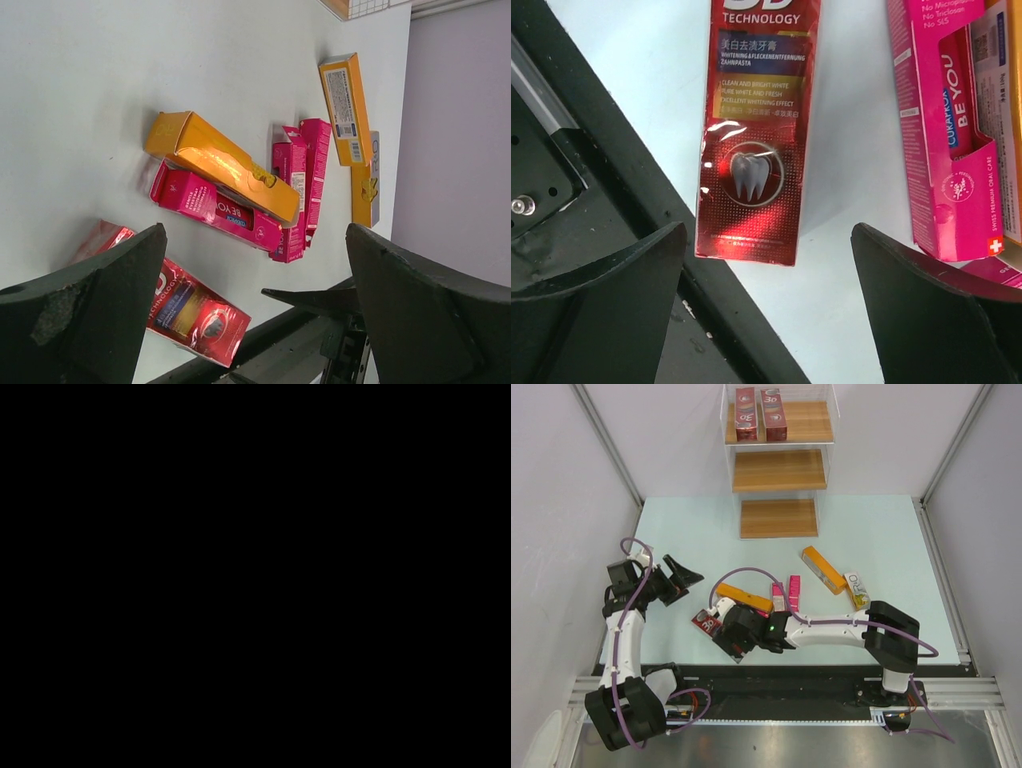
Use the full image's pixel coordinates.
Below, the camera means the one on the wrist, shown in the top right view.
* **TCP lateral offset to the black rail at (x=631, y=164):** left: 9.7 centimeters
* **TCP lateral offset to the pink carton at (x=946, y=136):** right: 9.3 centimeters
